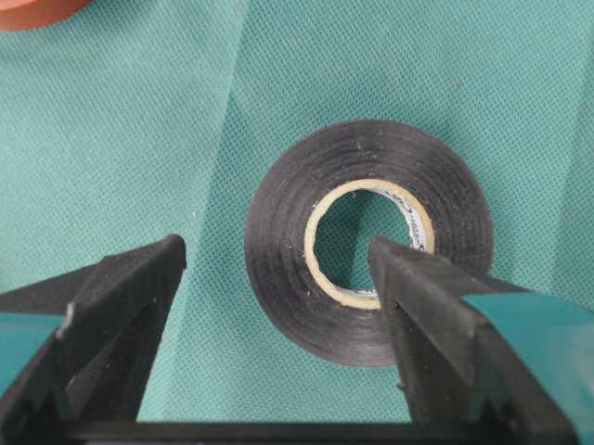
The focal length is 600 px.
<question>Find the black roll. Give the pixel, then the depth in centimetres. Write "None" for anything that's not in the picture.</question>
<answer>(279, 239), 17cm</answer>
